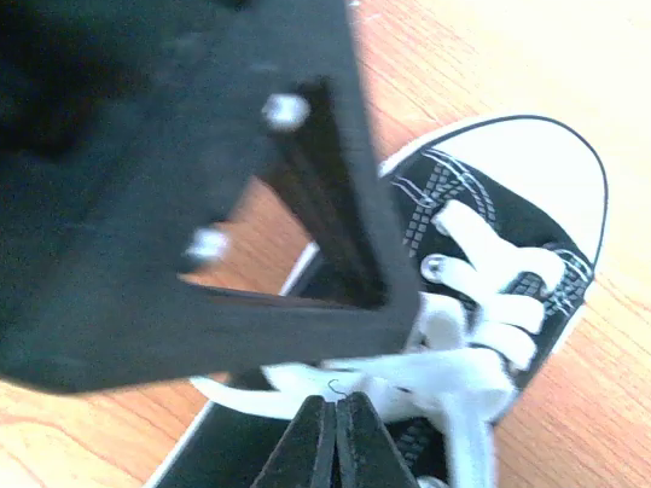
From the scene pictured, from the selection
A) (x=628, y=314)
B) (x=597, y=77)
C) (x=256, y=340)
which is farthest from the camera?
(x=597, y=77)

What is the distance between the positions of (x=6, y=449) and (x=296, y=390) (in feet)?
0.308

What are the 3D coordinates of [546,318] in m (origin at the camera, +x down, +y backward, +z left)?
(0.024, -0.153, -0.072)

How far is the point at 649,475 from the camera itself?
0.584 feet

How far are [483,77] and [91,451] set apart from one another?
0.238m

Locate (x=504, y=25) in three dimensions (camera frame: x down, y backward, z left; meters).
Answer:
(-0.123, -0.266, -0.101)

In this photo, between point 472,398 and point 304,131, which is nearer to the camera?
point 304,131

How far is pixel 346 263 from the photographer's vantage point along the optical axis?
0.330 ft

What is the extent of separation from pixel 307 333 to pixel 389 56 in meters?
0.195

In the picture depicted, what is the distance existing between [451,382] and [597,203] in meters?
0.110

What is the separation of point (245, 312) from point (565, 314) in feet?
0.433

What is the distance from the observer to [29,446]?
0.453ft

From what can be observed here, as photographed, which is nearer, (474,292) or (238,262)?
(474,292)

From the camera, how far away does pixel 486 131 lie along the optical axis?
0.594 ft

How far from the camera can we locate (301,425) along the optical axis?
0.074 metres

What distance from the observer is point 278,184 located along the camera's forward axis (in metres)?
0.098

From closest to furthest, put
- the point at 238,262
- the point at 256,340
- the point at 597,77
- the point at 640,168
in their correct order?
the point at 256,340
the point at 238,262
the point at 640,168
the point at 597,77

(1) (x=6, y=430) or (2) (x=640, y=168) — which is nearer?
(1) (x=6, y=430)

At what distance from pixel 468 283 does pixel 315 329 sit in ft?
0.255

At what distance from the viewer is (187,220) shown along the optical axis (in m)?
0.052

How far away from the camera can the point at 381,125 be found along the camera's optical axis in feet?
0.711

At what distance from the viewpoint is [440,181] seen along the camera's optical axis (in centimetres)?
16.6

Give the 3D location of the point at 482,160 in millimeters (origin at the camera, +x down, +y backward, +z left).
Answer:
(-30, -171, -57)
